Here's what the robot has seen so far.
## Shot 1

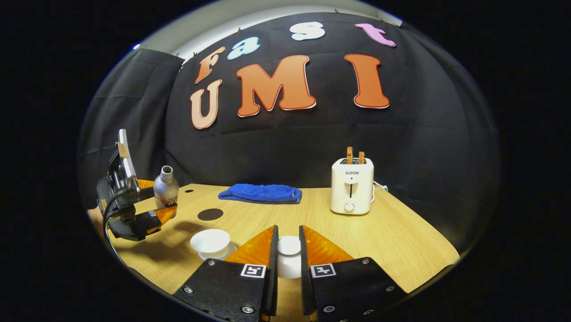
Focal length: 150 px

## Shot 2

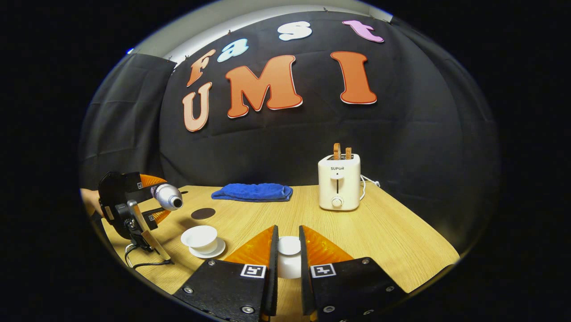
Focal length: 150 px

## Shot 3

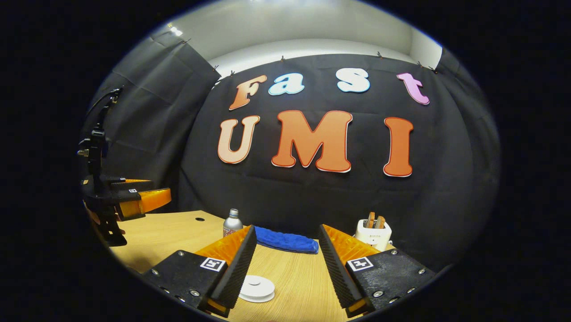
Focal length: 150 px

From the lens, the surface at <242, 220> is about 71.2 centimeters away.
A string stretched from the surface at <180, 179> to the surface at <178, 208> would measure 26.4 centimeters.
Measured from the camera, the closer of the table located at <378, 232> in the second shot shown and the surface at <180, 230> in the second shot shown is the table located at <378, 232> in the second shot shown.
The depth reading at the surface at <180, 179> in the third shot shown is 89.7 centimeters.
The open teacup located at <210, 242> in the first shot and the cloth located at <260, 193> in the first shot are 36.7 centimeters apart.
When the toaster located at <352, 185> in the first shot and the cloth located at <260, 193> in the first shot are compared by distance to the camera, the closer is the toaster.
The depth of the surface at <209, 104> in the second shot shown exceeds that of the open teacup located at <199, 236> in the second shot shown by 43.7 centimeters.
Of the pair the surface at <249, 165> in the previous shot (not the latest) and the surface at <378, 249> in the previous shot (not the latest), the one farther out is the surface at <249, 165> in the previous shot (not the latest).
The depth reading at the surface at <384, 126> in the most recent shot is 51.5 centimeters.
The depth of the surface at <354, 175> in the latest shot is 55.8 centimeters.
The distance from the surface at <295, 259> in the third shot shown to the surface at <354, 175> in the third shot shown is 45.0 centimeters.
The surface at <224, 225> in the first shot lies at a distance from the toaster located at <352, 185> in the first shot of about 38.8 centimeters.
